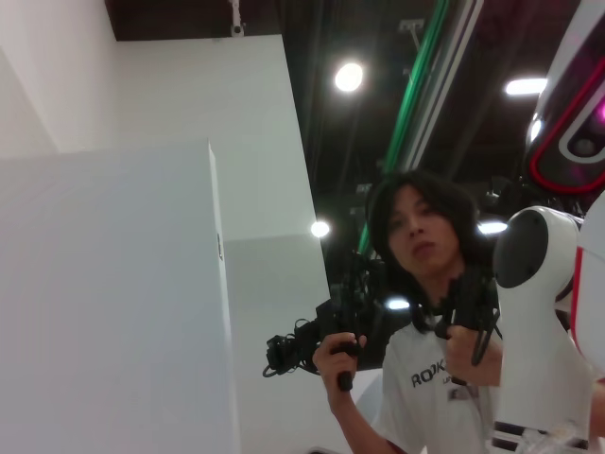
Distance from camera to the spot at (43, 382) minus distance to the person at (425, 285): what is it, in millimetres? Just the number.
-382
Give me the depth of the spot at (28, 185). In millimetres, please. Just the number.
879
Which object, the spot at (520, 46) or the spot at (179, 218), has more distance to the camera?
spot at (520, 46)
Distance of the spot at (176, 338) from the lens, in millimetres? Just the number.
771
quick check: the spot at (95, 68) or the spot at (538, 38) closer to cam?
spot at (95, 68)
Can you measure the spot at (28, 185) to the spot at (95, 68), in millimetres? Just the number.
1155
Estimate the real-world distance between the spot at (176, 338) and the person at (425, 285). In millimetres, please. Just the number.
536
